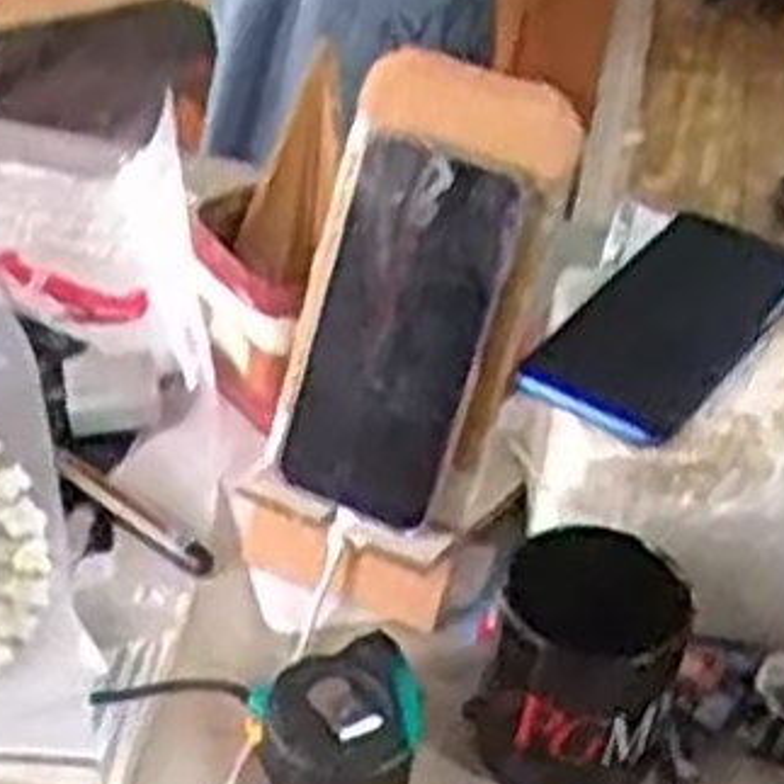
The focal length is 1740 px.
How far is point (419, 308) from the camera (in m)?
0.795
